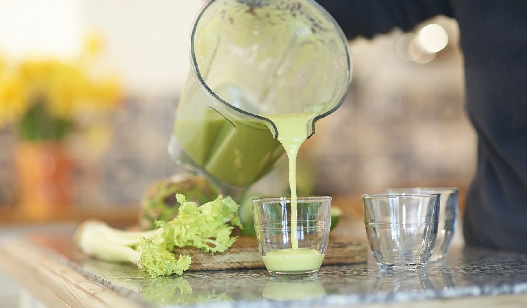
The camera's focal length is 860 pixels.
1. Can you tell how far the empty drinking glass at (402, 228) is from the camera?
35.0 in.
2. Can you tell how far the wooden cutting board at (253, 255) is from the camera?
38.1 in.
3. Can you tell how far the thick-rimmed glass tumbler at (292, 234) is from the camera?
34.6 in.
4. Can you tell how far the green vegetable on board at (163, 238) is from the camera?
37.1 in.
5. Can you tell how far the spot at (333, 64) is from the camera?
41.4 in.
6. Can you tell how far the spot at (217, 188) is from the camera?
44.3 in.
